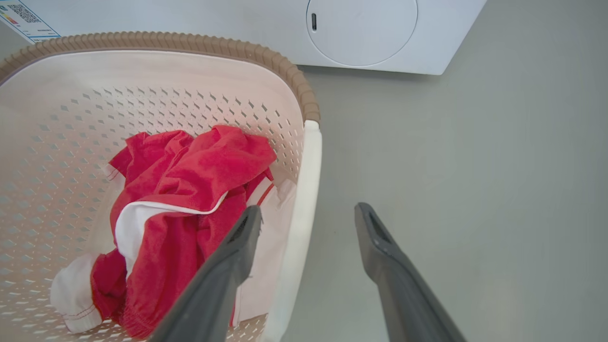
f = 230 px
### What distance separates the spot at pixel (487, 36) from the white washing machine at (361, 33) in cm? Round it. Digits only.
23

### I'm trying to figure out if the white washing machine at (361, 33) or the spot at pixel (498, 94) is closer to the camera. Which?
white washing machine at (361, 33)

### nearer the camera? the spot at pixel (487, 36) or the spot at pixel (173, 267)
spot at pixel (173, 267)

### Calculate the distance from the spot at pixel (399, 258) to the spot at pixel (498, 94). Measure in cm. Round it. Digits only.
34

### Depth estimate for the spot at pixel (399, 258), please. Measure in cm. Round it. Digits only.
7

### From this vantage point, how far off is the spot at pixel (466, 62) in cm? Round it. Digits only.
31

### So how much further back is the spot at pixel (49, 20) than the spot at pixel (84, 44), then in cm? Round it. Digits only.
11

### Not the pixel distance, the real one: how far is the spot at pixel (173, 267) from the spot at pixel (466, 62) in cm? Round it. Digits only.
42

